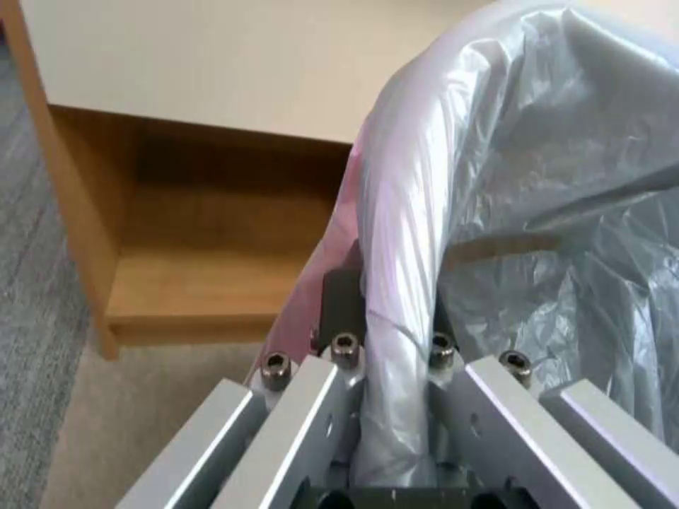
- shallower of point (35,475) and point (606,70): point (606,70)
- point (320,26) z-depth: 27.2 centimetres
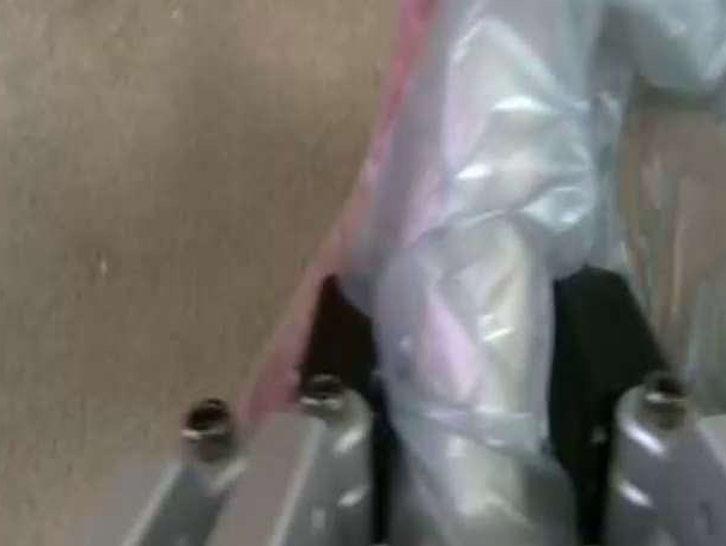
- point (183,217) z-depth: 33.7 centimetres
